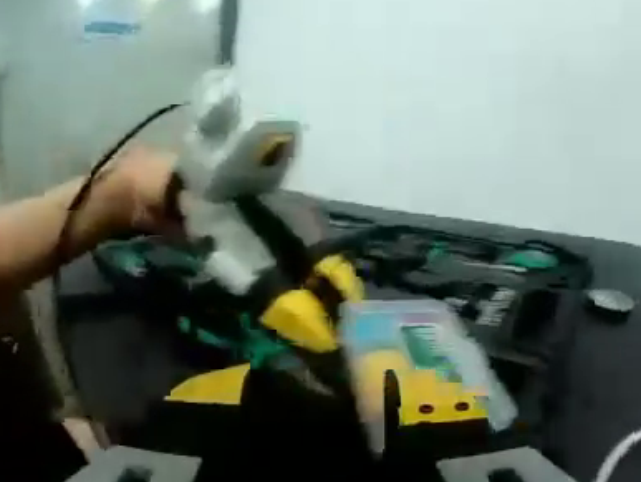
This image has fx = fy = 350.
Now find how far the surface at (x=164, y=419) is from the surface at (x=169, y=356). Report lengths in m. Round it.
0.18 m
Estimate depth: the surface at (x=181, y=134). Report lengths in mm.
1044 mm
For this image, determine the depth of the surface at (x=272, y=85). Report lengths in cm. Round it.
97 cm
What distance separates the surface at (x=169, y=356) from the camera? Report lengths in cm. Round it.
23 cm
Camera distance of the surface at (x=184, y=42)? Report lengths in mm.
943 mm
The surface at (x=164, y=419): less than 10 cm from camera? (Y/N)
Y
